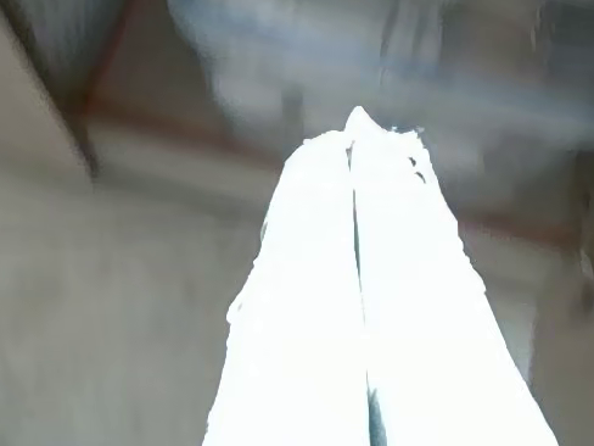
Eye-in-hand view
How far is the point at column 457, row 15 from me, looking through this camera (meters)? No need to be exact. The camera is 0.51 meters from the point at column 457, row 15.
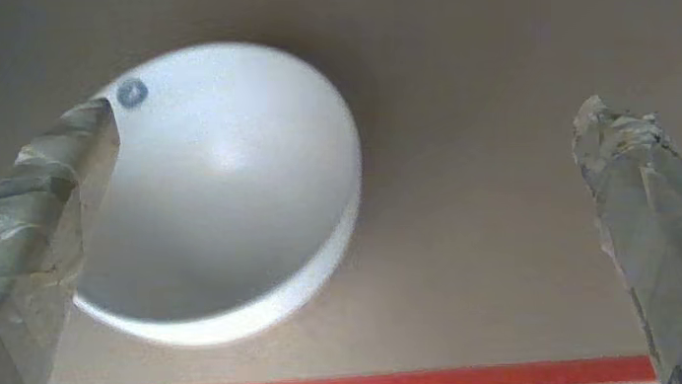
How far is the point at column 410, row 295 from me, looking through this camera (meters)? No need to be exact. The camera is 0.25 meters from the point at column 410, row 295.
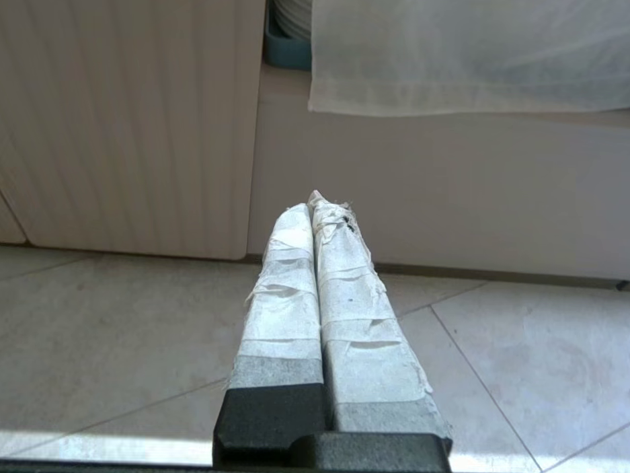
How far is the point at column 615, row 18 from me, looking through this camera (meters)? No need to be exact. The camera is 0.57 meters from the point at column 615, row 18.
